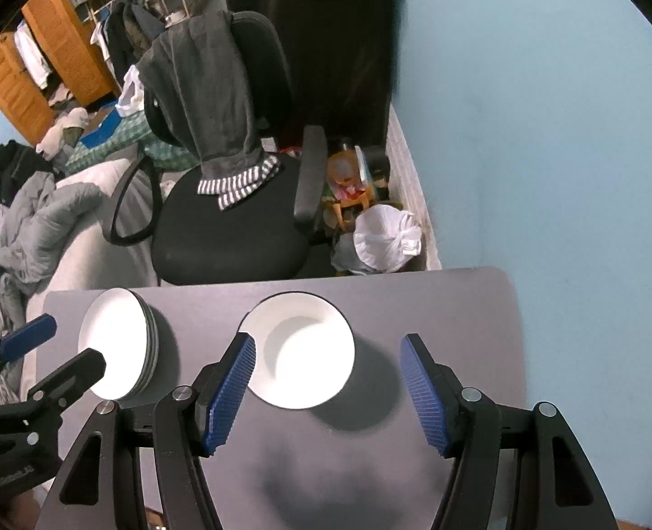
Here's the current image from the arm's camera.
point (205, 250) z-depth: 66.3 cm
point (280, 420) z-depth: 30.8 cm
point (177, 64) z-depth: 48.2 cm
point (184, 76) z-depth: 51.8 cm
